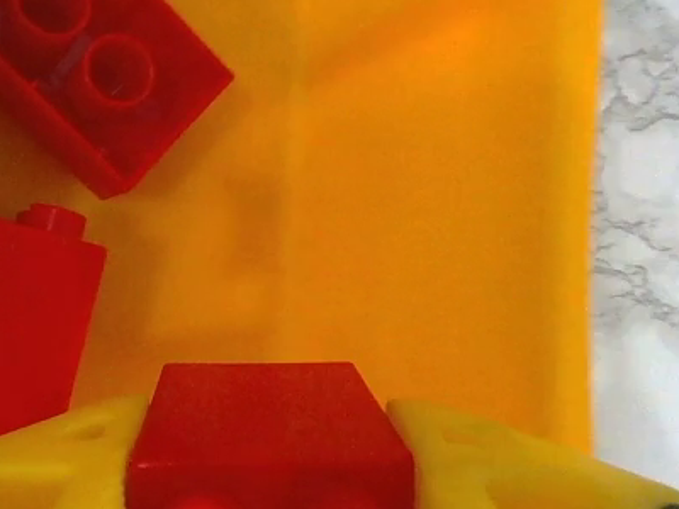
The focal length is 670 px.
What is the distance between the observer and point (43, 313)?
0.097m

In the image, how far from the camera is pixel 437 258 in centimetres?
11.4

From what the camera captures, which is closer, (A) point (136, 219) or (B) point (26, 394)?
(B) point (26, 394)

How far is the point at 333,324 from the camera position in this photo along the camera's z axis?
140mm

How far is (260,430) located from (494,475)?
0.089ft

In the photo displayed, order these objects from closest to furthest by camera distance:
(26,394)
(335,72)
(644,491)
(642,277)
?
(644,491) < (26,394) < (335,72) < (642,277)

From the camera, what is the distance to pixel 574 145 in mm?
100

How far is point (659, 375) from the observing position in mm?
237

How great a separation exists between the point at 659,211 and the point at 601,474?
18.7 cm

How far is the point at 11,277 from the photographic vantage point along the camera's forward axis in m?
0.095

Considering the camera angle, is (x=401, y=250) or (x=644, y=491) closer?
(x=644, y=491)

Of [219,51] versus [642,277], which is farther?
[642,277]

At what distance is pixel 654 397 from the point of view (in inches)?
9.26

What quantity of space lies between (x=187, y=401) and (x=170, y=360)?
0.056 metres

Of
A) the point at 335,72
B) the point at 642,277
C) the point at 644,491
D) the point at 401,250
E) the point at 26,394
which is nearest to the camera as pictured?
the point at 644,491

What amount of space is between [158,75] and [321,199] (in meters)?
0.045

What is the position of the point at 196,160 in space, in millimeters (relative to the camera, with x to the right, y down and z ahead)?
(-32, -21, 144)

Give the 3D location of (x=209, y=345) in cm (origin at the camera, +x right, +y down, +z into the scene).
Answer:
(-2.9, 2.0, 14.6)

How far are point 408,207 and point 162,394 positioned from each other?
5.6 centimetres

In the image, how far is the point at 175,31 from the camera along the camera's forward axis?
0.119 m

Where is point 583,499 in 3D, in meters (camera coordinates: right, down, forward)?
(0.025, 0.025, 0.072)

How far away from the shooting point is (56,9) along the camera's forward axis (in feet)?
0.364

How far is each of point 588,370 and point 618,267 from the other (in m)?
0.138
